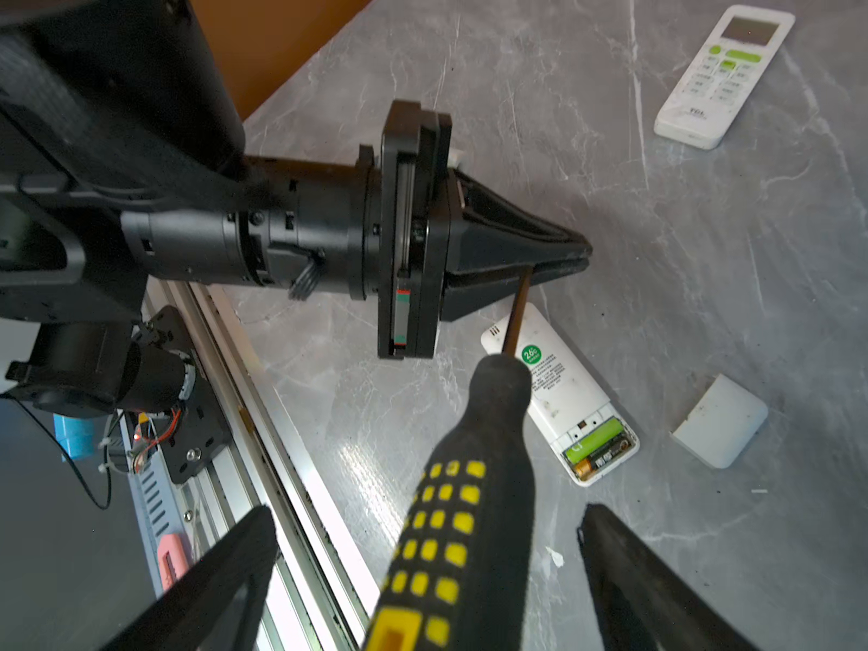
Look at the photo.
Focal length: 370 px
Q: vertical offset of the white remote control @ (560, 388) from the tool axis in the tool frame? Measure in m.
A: 0.082 metres down
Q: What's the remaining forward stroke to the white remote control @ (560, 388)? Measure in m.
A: 0.160 metres
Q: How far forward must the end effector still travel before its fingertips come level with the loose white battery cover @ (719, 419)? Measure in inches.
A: 4.9 inches
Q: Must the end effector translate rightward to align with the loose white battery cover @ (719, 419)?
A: Yes
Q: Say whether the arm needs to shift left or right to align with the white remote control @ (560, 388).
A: Right
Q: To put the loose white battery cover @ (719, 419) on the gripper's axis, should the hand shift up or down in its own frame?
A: Down
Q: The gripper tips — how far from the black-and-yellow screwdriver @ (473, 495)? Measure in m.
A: 0.035 metres
